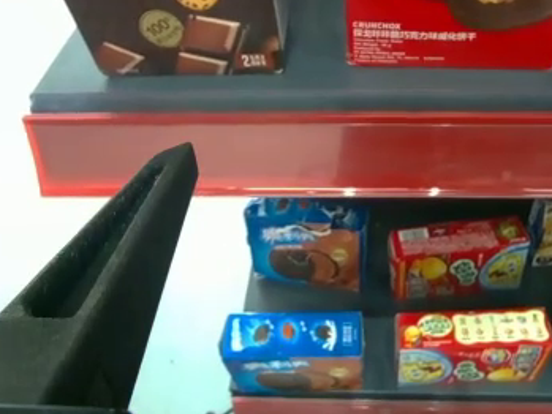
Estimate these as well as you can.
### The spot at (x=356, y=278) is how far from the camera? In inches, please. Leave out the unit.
22.6

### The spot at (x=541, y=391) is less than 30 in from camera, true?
Yes.

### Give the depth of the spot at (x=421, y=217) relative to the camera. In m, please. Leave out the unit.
0.558

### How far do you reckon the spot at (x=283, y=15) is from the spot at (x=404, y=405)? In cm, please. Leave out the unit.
41.2

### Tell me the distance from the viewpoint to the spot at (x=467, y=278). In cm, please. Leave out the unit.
53.8

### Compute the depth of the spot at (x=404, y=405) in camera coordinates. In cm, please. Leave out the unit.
50.5

